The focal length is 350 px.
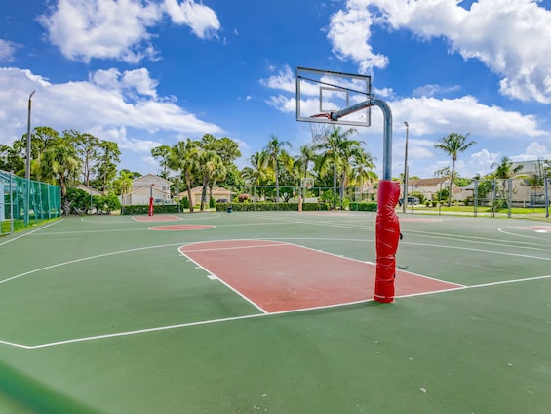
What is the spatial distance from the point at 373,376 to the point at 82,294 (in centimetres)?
460

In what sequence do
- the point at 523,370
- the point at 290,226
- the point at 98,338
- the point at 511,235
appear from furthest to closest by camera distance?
the point at 290,226 → the point at 511,235 → the point at 98,338 → the point at 523,370

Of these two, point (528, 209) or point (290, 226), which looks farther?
point (528, 209)

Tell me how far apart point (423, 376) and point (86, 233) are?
48.7ft

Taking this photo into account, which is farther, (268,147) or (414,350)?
(268,147)

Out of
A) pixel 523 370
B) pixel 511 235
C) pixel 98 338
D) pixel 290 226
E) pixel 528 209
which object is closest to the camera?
pixel 523 370

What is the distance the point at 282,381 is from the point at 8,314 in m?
3.89

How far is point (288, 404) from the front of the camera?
261 centimetres

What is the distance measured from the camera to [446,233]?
14.9 m

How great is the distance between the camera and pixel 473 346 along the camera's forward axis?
3.69 meters

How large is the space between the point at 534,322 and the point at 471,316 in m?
0.68

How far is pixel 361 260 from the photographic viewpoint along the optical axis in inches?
336

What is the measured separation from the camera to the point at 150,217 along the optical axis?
86.5ft

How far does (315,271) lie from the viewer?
7.13 m

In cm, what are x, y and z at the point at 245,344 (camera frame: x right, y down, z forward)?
(-32, 143, 367)

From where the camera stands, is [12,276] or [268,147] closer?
[12,276]

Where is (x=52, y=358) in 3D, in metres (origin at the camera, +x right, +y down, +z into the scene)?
(-2.13, 1.44, 3.30)

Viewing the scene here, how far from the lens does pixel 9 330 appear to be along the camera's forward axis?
398 centimetres

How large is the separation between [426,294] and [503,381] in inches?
105

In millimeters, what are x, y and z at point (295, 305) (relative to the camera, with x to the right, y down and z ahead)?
(273, 1378, 4979)

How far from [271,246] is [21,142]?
4095 cm

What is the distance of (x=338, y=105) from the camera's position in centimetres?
1232

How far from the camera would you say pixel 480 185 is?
145 ft
